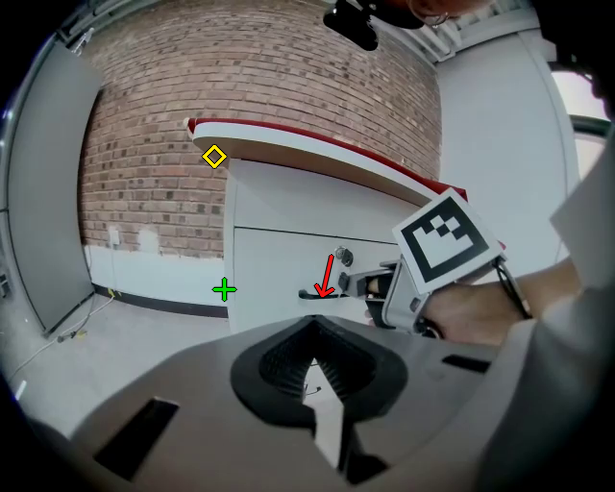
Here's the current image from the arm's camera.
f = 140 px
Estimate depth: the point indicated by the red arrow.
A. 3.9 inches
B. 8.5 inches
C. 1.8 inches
B
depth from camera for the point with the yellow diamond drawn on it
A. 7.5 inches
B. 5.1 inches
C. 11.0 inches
B
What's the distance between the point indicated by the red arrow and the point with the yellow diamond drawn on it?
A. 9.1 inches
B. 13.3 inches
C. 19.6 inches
A
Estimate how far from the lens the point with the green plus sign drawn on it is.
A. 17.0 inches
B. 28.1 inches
B
